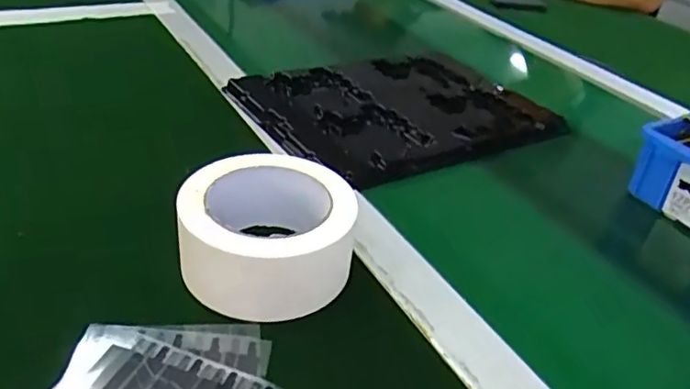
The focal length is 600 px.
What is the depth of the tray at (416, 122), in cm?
64.0
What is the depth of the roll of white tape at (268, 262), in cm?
39.4
